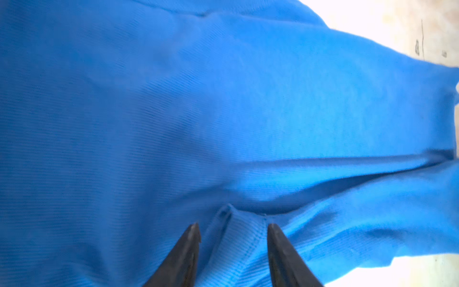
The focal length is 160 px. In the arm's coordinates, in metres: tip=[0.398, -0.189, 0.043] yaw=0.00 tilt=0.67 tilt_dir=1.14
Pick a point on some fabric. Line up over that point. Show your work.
Fabric: at (228, 116)
Spot straight below the gripper: (218, 219)
Offset right in the image: about 0.008 m
Offset up in the image: about 0.075 m
Image right, in the arm's axes = (cos(yaw), sin(yaw)) = (cos(0.00), sin(0.00)) = (1.000, 0.000)
Image up, in the arm's axes = (-sin(yaw), cos(yaw)) = (0.000, 1.000)
Move = offset right * image right + offset up * image up = 0.008 * (1.000, 0.000) + 0.075 * (0.000, 1.000) = (0.008, 0.075) m
New position = tip + move = (0.398, -0.189) + (0.008, 0.075) = (0.406, -0.114) m
Length of the move = sqrt(0.008^2 + 0.075^2) = 0.075 m
Already lined up (within 0.02 m)? 0.075 >= 0.02, so no
